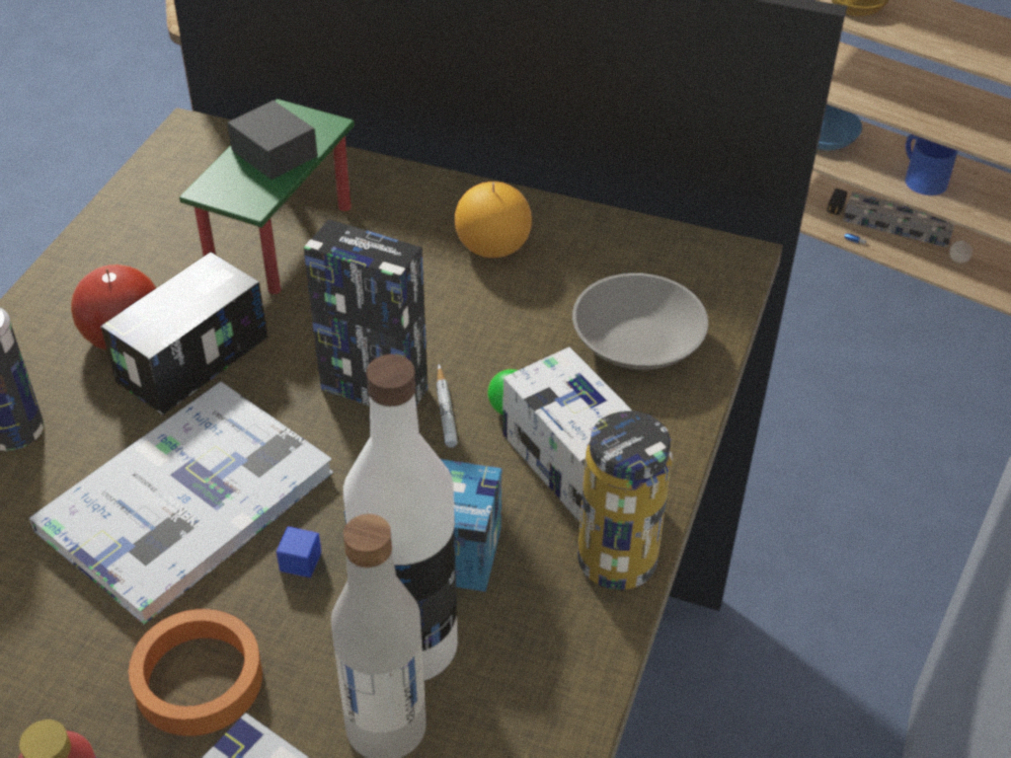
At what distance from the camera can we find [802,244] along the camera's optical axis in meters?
2.543

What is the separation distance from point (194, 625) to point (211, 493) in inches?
5.20

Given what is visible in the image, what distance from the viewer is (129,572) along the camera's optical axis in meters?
1.104

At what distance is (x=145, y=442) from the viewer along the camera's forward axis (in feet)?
3.944

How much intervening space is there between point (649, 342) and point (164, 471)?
0.465m

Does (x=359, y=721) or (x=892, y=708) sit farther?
(x=892, y=708)

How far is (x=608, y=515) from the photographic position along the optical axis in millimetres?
1051

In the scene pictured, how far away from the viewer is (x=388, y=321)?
117.1 centimetres

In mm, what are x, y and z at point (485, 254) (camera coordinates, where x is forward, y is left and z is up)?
(1384, 20, 125)

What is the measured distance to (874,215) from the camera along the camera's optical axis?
2.546m

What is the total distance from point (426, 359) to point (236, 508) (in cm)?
22.0

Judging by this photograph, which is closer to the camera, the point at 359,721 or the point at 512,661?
the point at 359,721

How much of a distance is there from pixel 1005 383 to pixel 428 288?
4.256 feet

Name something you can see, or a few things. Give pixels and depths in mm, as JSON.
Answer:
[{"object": "bottle", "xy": [378, 646], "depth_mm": 909}]

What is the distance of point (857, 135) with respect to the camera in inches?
97.25

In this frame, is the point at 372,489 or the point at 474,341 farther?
the point at 474,341

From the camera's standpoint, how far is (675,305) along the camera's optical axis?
1338mm

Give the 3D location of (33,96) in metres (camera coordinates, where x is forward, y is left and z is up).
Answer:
(2.852, 0.978, 0.585)
